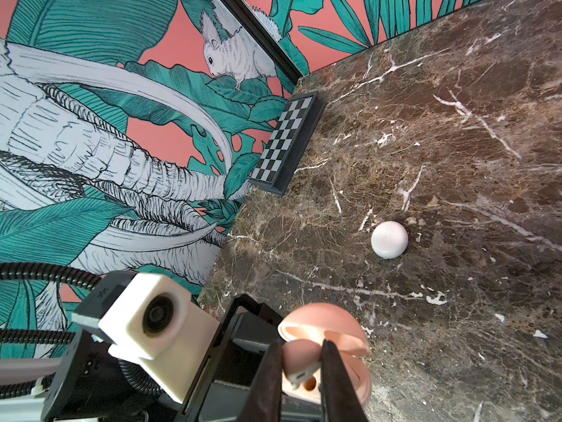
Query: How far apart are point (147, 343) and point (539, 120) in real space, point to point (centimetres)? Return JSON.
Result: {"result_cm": 42.0}
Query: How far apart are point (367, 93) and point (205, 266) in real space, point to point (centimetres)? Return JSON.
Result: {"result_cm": 61.3}
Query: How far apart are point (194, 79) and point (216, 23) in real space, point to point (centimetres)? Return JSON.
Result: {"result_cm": 15.8}
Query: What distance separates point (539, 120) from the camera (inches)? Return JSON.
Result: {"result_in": 9.9}
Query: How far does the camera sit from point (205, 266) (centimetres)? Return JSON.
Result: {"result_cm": 73.1}
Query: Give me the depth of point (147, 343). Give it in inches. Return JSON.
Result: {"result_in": 4.9}
